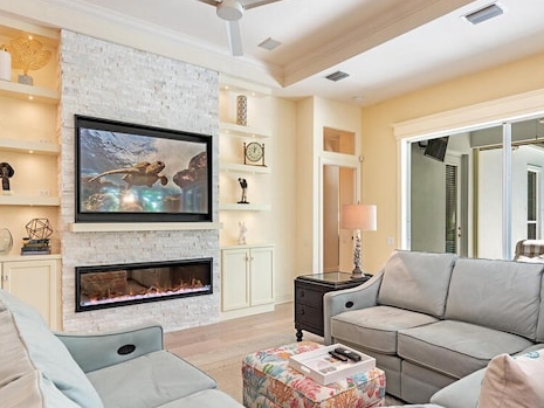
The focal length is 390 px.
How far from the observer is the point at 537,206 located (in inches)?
168

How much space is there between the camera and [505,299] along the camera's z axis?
8.42ft

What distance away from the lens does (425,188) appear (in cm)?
571

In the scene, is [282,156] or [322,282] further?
[282,156]

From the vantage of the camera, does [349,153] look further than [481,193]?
Yes

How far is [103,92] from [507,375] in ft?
14.5

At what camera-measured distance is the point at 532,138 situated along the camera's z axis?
4.36 meters

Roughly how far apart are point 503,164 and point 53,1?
5.19 m

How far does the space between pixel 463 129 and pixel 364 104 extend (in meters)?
1.74

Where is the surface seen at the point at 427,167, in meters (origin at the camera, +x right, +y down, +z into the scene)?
(2.33, -0.54, 5.66)

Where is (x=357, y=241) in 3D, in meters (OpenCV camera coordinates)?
(1.02, 0.44, 4.52)

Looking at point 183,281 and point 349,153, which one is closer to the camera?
point 183,281

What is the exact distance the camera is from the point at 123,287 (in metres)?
4.41

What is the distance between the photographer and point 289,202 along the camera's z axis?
6.11m

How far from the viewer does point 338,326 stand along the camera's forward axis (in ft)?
10.2

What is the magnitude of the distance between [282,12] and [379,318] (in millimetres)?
3147

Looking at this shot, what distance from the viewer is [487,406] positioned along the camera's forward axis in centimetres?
96

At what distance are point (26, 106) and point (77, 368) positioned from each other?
12.2 feet

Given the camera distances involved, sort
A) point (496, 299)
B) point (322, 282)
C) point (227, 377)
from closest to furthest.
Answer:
point (496, 299), point (227, 377), point (322, 282)

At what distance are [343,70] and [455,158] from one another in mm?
2012

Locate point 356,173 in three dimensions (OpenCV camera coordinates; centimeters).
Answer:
(140, -50, 637)

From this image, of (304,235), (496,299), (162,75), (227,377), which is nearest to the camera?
(496,299)

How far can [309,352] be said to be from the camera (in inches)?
92.2
